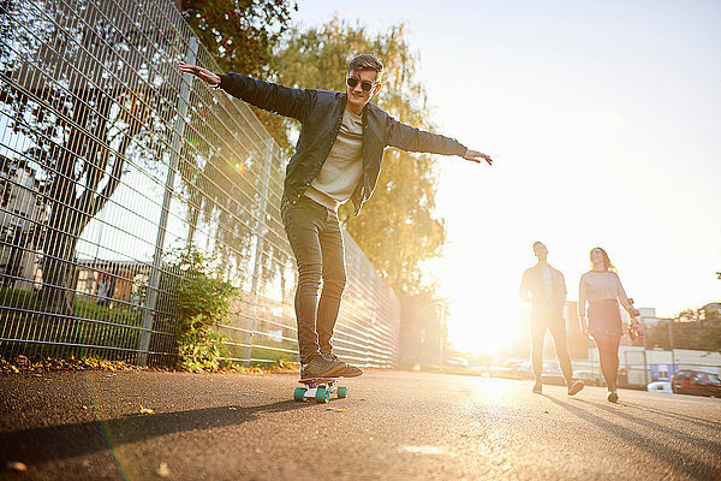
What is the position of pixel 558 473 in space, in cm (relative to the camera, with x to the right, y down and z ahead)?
(60, 70, 160)

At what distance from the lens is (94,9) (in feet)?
12.4

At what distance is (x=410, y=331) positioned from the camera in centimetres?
2884

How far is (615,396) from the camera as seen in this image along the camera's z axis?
6.26m

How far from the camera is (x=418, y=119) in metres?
14.4

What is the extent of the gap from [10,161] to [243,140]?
3512 mm

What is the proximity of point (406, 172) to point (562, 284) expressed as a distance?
25.7 feet

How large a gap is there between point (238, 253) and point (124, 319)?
2160 millimetres

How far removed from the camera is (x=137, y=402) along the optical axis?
2.41 m

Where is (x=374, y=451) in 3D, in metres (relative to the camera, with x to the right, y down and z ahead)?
(0.04, 0.67, 1.68)

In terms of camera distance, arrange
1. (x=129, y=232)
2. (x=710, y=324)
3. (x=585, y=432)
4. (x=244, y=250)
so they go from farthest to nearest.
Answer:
(x=710, y=324) > (x=244, y=250) > (x=129, y=232) > (x=585, y=432)

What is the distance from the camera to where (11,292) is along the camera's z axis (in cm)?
310

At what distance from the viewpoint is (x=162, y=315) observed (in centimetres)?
488

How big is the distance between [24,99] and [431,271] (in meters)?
17.4

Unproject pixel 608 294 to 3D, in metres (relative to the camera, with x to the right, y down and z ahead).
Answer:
(3.13, 0.68, 6.71)

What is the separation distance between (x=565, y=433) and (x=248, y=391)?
2.03 metres

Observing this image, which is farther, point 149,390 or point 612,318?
point 612,318

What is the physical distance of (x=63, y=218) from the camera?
11.3 ft

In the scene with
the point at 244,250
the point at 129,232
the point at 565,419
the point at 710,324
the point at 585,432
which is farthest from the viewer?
the point at 710,324

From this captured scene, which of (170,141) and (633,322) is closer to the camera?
(170,141)

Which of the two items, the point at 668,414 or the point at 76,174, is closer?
the point at 76,174

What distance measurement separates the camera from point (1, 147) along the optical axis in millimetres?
2947

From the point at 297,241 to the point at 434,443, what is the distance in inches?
68.4
